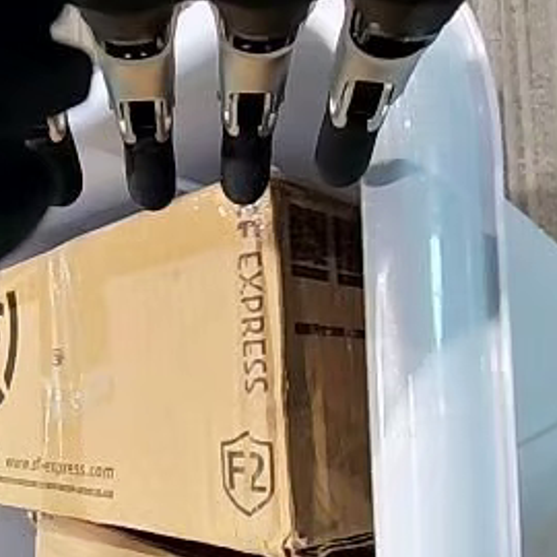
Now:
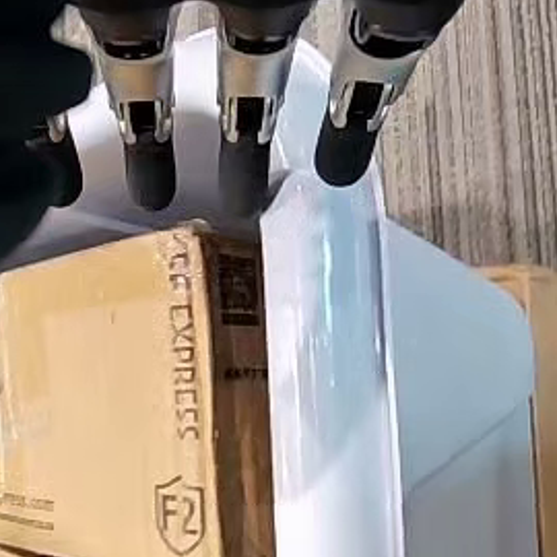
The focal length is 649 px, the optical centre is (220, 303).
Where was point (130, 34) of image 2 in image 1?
on the gripper
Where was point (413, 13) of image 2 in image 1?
on the gripper
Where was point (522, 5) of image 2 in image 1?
out of view
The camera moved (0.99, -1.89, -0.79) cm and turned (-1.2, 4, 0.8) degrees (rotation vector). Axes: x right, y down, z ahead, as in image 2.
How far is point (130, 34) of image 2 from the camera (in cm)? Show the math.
Same point in image 1: it moves with the camera, so can't triangulate
Depth ~ 11.8 cm
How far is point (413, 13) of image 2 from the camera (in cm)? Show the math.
Same point in image 1: it moves with the camera, so can't triangulate
Depth ~ 8.9 cm
